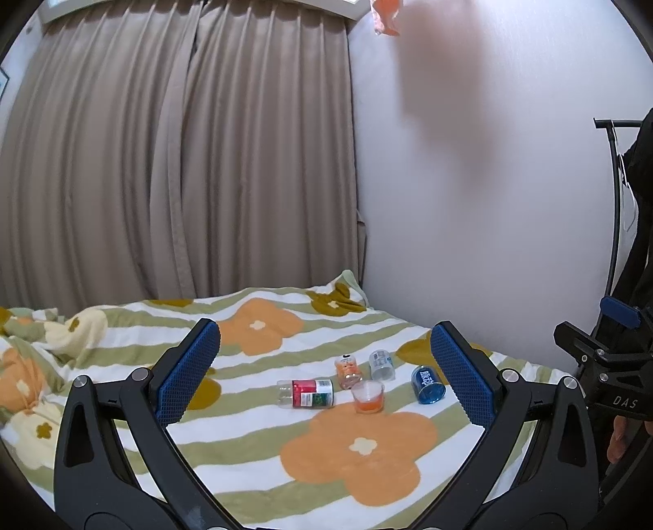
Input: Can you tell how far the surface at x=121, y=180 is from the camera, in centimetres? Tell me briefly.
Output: 89.9 centimeters or so.
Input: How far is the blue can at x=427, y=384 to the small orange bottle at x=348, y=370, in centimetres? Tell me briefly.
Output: Best guess: 20.5 centimeters.
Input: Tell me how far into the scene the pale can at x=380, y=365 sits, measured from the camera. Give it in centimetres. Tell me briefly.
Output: I'd say 59.5 centimeters.
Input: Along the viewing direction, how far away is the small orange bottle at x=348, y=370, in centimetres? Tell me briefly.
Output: It's roughly 59.2 centimeters from the lens.
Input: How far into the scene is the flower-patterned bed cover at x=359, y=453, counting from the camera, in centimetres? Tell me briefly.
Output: 36.5 centimeters.
